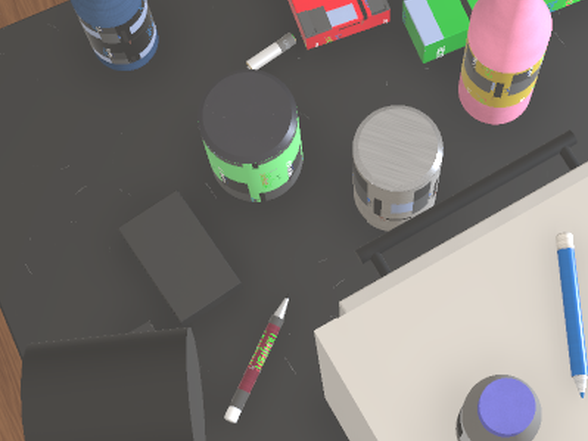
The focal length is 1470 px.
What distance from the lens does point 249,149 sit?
108.5 cm

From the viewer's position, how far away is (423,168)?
1062 millimetres

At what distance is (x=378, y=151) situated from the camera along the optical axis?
42.02 inches

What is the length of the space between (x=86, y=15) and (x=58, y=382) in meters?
0.58

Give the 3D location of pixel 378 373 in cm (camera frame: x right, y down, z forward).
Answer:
(5.0, 9.1, 87.5)

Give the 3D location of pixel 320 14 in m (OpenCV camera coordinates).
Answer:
(0.022, -0.167, 1.199)

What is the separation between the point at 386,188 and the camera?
3.487 ft

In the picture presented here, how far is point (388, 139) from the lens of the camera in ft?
3.51

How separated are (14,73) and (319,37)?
0.829 ft

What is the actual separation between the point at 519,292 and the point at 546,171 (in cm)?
31.9

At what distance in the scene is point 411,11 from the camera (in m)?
1.19

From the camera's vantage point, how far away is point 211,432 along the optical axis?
1.14 meters

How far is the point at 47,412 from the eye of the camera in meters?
0.59

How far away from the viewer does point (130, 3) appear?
1.12m

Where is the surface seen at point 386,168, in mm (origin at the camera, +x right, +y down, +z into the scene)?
(67, -37, 1063)
